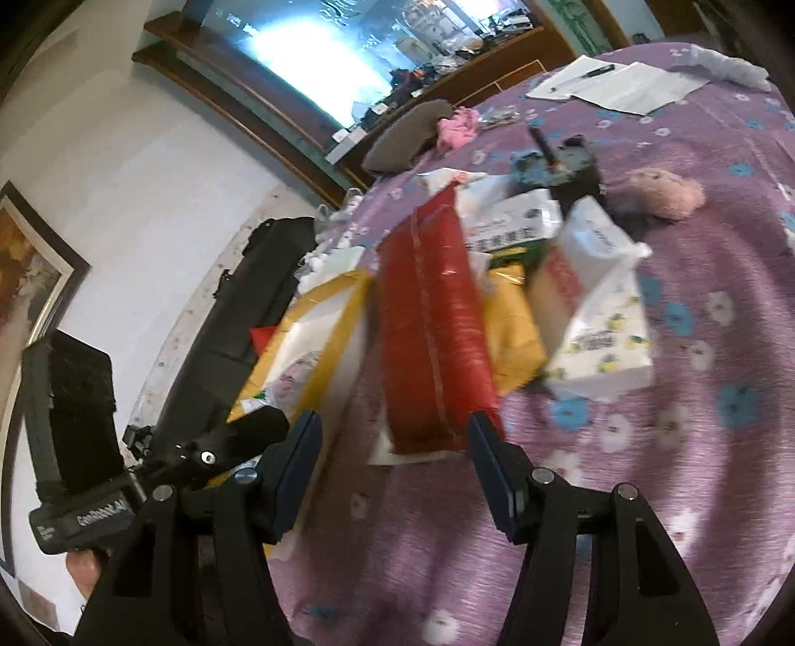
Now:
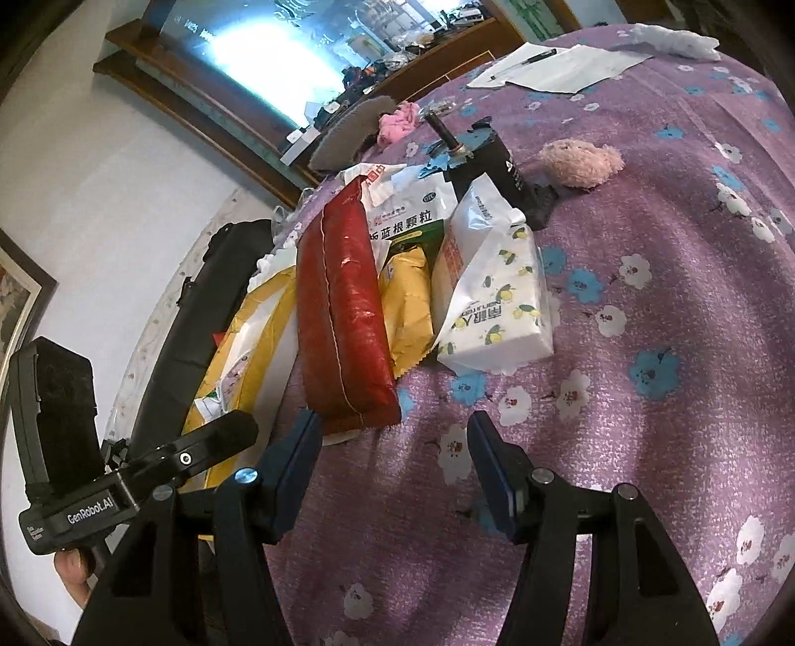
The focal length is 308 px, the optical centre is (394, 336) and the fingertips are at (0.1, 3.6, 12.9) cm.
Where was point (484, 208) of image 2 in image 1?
[601, 234]
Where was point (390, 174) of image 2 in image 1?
[469, 181]
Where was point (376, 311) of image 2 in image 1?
[481, 329]
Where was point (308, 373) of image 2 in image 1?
[394, 387]
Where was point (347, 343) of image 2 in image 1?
[446, 360]
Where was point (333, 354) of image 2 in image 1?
[429, 371]
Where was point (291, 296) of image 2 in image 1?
[359, 301]
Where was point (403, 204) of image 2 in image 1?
[502, 217]
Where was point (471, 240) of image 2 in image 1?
[593, 267]
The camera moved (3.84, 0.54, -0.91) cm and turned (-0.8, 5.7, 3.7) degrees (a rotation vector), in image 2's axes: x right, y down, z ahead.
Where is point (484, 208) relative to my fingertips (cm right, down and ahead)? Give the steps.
In image 1: (601, 234)
Lens distortion: too large to triangulate
Depth: about 12.9 cm
Right of the camera: about 4.2 cm
Down from the camera: about -5.9 cm
From the fingertips = (right, down, depth) - fingertips = (4.2, -5.9, 12.9) - (0.1, 3.6, 12.9) = (4.1, -9.5, 0.0) cm
Would closing now pinch that exact spot? no
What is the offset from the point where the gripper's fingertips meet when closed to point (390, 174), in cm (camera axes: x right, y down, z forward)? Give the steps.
In image 1: (469, 181)
Lens distortion: too large to triangulate
Depth: about 25.6 cm
Right of the camera: about -0.3 cm
Down from the camera: about -15.0 cm
From the fingertips = (right, down, depth) - fingertips = (-0.3, -15.0, 25.6) - (0.1, 3.6, 12.9) = (-0.4, -18.6, 12.7) cm
Would closing now pinch that exact spot? no
